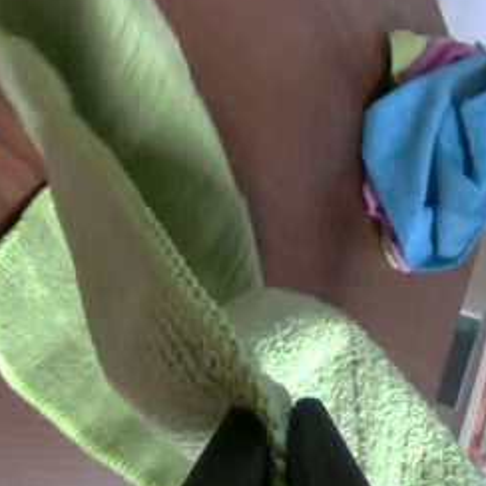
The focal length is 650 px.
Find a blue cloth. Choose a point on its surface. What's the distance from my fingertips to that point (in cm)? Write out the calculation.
Where the fingertips would meet: pixel (265, 429), depth ≈ 9.5 cm
Blue cloth: pixel (433, 150), depth ≈ 52.1 cm
Forward = object depth - fingertip depth = 52.1 - 9.5 = 42.6 cm
Right of the fingertips ≈ 13.1 cm
Down from the fingertips ≈ -7.5 cm
Total distance = √(forward² + right² + down²) = √(42.6² + 13.1² + (-7.5)²) = 45.2 cm
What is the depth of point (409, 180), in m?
0.519
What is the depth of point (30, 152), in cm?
26.5
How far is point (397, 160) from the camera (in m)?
0.522
